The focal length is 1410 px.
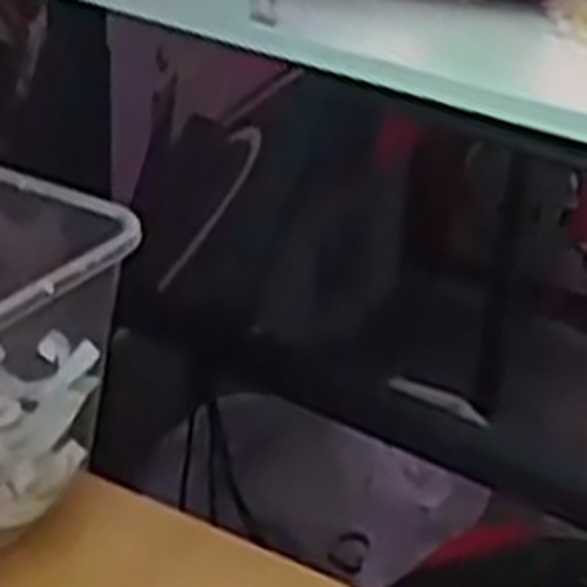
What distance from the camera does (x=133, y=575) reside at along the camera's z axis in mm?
616

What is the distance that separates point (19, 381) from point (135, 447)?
78.1cm

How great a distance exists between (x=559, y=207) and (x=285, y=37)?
1.034 meters

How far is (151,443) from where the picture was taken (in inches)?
55.48

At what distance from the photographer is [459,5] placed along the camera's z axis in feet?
2.514

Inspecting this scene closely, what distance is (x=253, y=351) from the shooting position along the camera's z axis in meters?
0.885

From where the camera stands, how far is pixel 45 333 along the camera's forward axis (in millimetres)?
626

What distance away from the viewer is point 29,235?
83.0 centimetres

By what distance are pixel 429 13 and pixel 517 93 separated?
0.356ft

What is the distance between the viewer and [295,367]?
0.876 metres

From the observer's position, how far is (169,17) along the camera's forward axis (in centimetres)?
75.9

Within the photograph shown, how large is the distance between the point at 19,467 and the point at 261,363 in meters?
0.293

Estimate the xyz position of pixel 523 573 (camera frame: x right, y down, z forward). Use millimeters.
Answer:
(124, 151, 759)

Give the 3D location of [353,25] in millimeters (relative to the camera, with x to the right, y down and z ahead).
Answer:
(30, -134, 726)

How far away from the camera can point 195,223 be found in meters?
1.225

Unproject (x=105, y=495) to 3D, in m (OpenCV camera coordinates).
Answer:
(-0.088, 0.094, 0.652)
